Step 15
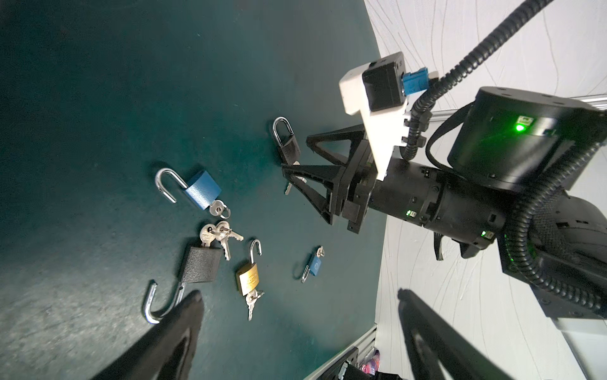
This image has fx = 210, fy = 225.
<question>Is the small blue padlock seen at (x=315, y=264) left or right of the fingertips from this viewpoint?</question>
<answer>right</answer>
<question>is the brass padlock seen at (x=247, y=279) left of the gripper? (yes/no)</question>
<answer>yes</answer>
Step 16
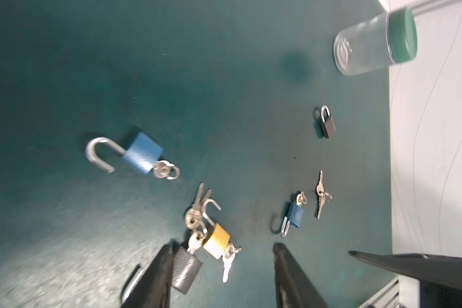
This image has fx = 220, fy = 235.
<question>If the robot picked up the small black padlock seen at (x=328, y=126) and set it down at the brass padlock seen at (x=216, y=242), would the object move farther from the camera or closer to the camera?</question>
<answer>closer</answer>
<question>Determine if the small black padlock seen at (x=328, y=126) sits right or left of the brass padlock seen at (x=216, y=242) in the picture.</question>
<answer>right</answer>
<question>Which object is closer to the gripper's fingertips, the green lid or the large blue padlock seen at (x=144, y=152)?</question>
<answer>the large blue padlock</answer>
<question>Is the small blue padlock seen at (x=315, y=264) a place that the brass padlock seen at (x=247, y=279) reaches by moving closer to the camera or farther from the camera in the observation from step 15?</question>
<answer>farther</answer>
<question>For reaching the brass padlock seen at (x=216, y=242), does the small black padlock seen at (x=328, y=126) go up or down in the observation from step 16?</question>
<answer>down</answer>
